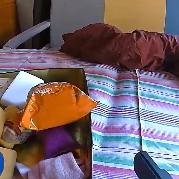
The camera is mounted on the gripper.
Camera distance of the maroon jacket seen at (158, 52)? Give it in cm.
36.0 cm.
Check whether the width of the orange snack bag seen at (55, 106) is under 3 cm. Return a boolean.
False
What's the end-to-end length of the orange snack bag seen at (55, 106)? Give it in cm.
8.9 cm.
